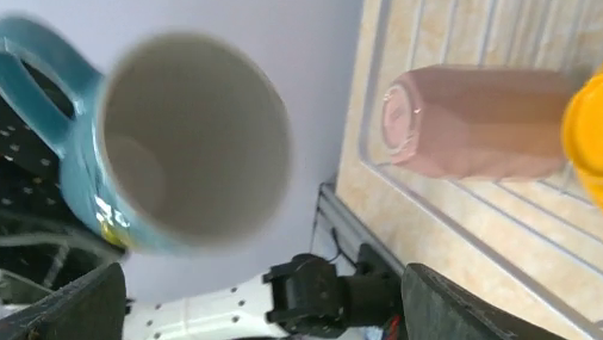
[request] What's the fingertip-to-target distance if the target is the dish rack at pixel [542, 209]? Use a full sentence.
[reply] The dish rack is located 32.7 centimetres from the end effector's fingertips.
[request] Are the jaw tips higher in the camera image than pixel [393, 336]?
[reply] Yes.
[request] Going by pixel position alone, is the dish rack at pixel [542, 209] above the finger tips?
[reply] Yes.
